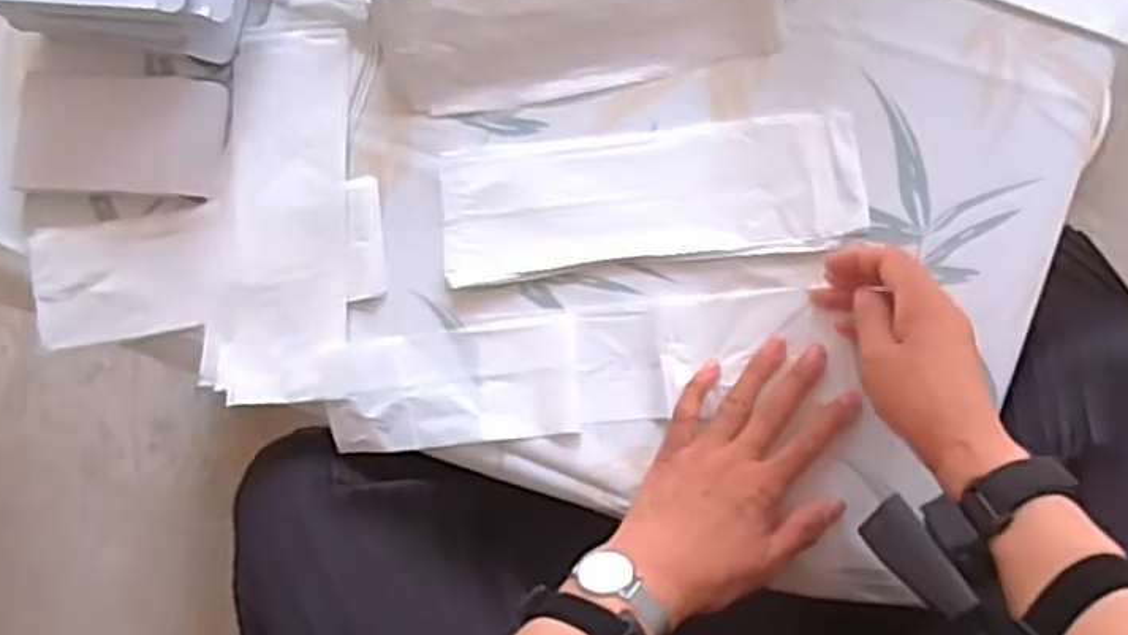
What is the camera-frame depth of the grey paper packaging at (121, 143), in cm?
68.8
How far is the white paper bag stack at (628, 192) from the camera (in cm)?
63.6
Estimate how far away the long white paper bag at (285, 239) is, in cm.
67.0
